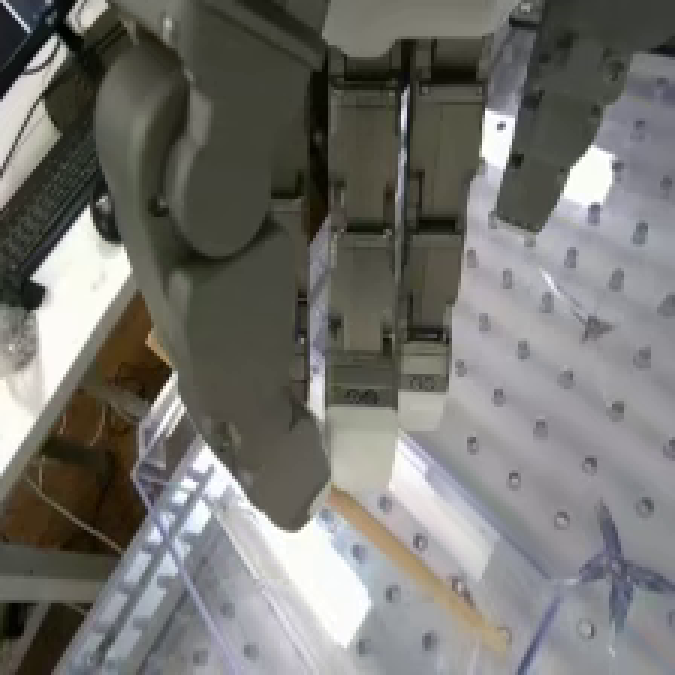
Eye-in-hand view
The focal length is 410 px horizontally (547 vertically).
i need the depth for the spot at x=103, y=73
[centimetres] 71.0 centimetres
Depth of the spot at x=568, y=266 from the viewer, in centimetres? 23.8 centimetres
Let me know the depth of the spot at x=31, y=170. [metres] 0.723 metres
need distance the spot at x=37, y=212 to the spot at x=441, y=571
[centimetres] 71.5 centimetres
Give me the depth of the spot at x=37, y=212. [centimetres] 63.6 centimetres
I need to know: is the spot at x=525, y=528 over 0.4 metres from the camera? Nope
